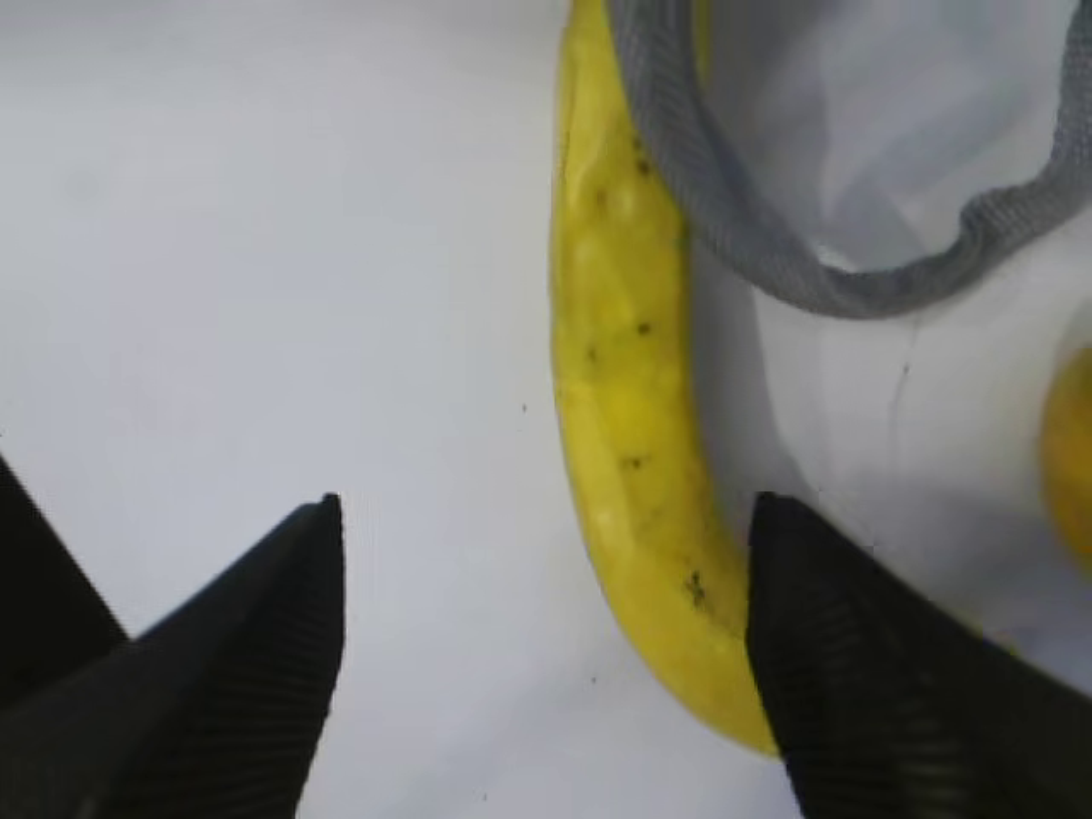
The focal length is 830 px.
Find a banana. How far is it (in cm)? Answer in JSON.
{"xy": [669, 563], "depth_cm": 17.7}
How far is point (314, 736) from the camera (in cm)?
10.9
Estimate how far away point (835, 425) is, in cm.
21.9
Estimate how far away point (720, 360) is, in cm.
21.9
